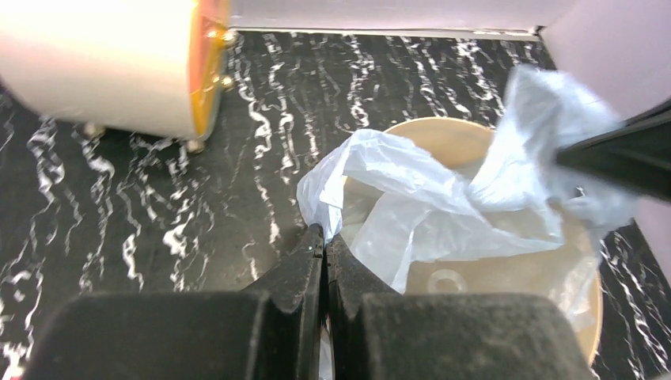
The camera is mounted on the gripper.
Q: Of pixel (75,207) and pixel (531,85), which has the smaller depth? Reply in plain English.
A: Between pixel (75,207) and pixel (531,85), the lens is nearest to pixel (531,85).
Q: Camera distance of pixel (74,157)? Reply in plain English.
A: The depth of pixel (74,157) is 0.433 m.
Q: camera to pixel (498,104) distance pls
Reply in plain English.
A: The camera is separated from pixel (498,104) by 0.692 m.
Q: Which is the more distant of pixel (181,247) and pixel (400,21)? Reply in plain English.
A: For pixel (181,247) versus pixel (400,21), the deeper object is pixel (400,21).
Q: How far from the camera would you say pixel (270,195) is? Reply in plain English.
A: Pixel (270,195) appears at a camera distance of 0.489 m.
